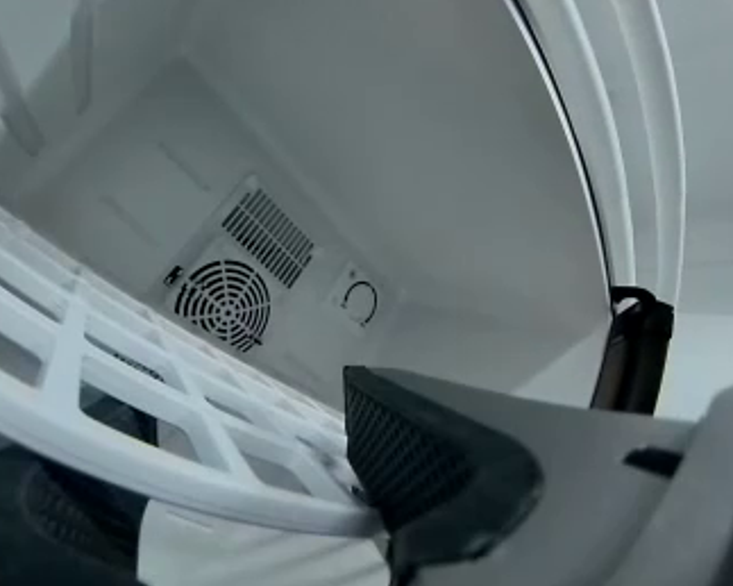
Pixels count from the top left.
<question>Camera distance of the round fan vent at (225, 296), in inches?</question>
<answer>The camera is 9.6 inches from the round fan vent at (225, 296).</answer>
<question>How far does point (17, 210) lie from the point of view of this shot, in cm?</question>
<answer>Estimated at 13.7 centimetres.</answer>
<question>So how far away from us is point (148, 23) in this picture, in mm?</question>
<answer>Estimated at 108 millimetres.</answer>
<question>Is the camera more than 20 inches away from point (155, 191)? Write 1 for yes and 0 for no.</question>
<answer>0</answer>
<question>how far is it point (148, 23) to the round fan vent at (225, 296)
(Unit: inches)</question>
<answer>I get 7.6 inches.</answer>
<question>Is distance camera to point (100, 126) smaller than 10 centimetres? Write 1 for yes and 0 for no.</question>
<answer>0</answer>
